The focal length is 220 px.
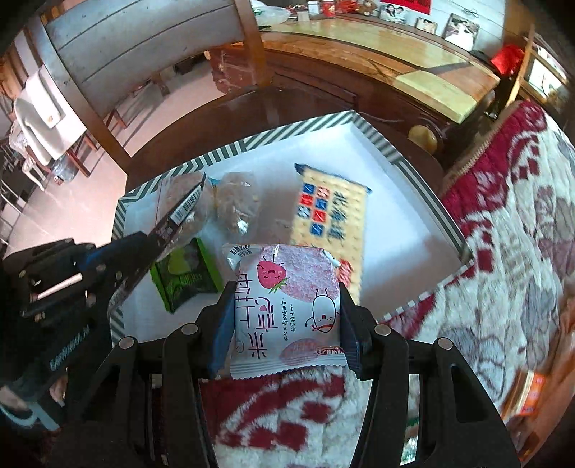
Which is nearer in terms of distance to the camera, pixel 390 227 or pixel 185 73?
pixel 390 227

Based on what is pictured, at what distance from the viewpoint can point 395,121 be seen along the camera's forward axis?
1.451ft

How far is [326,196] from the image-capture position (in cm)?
16.0

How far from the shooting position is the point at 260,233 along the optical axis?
0.211 m

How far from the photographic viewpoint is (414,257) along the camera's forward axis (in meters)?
0.178

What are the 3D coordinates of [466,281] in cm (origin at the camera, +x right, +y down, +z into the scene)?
(18.8, 4.7, 16.9)

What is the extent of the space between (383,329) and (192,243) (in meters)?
0.162

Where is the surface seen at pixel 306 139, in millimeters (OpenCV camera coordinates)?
(27, -118, 255)

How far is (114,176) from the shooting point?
1.070 m

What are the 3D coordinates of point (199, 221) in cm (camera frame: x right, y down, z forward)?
(-7.3, -1.2, 18.3)

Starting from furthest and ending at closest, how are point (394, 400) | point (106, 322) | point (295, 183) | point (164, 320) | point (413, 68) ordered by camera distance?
point (413, 68)
point (295, 183)
point (164, 320)
point (106, 322)
point (394, 400)

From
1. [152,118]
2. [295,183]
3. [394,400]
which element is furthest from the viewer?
[152,118]

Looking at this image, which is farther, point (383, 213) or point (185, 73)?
point (185, 73)

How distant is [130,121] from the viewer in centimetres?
133.8

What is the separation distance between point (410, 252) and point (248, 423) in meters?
0.216

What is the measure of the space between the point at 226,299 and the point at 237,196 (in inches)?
4.71

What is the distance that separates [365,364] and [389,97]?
0.543 m

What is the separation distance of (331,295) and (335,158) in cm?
19.0

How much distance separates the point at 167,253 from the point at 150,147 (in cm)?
28.8

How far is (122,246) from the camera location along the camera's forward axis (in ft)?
0.388

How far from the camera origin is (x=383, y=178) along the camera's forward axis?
22.4 centimetres

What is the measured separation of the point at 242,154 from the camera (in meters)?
0.249

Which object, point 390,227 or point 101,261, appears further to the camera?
point 390,227
